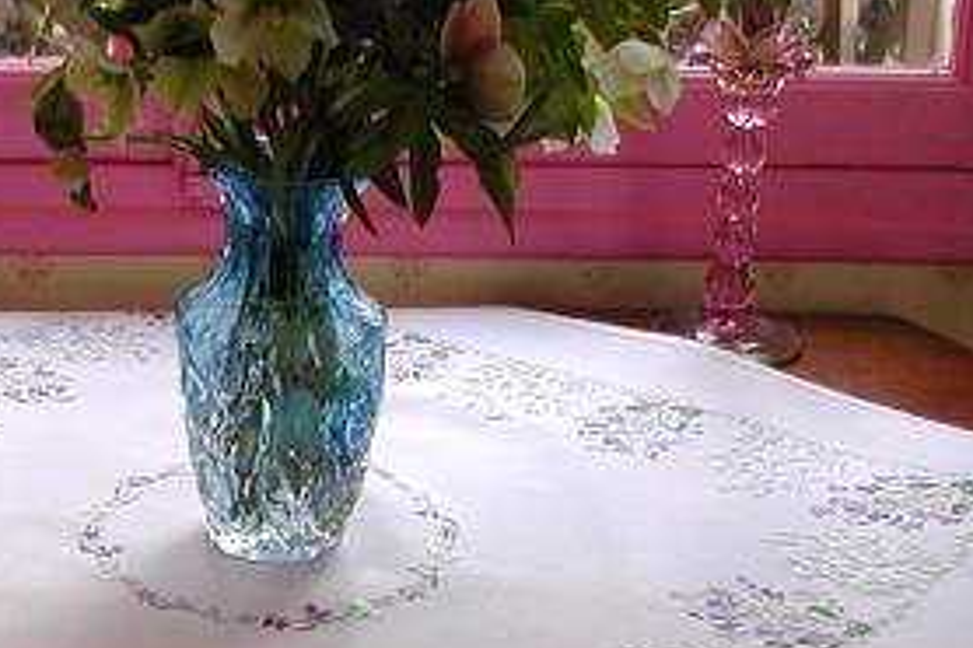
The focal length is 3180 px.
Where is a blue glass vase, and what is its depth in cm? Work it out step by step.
Location: (278, 373)
Opposite edges: (278, 558), (281, 183)
Size in the image = √((281 − 278)² + (558 − 183)²) = 375 px
Physical size ≈ 22.4 cm
Distance from the camera = focal length × physical size / size in the image = 3180 × 22.4 / 375 = 190.0 cm
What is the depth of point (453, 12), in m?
1.700
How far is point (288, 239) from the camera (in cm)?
187.9
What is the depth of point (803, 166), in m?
2.526
